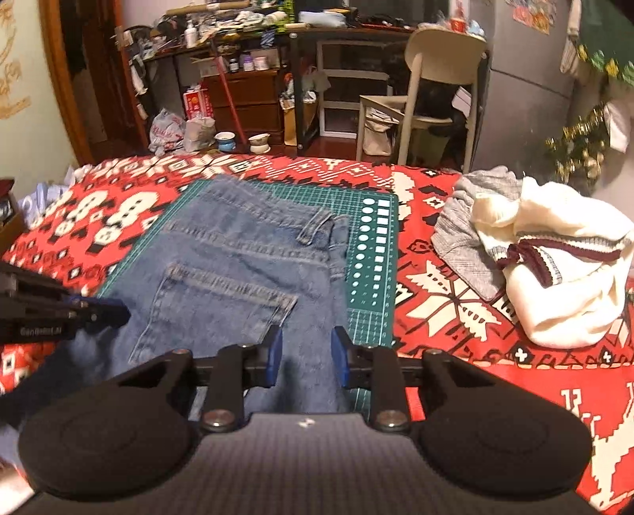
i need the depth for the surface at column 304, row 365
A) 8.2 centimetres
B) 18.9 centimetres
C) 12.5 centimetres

B

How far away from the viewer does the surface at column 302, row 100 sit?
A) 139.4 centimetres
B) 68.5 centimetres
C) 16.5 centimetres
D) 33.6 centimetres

A

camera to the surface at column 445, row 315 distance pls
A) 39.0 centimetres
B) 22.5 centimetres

B

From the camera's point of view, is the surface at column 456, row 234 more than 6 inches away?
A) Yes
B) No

A

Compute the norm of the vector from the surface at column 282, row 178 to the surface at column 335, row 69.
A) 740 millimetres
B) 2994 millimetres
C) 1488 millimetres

C

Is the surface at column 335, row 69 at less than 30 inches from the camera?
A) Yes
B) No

B

